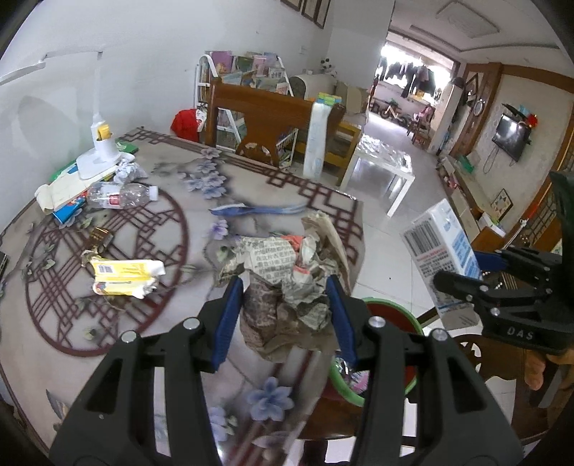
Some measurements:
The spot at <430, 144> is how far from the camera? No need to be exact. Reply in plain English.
Maybe 143in.
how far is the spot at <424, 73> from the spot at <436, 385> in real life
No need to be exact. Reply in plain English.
Close to 227in.
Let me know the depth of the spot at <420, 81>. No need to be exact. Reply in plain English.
Maybe 141in.
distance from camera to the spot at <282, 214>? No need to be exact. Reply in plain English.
I'd estimate 18in.
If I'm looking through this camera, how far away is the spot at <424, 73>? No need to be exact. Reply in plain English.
I'd say 133in.
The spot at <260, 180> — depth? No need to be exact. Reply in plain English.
Roughly 21in from the viewpoint.
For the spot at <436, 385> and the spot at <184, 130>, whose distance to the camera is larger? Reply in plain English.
The farther one is the spot at <184, 130>.
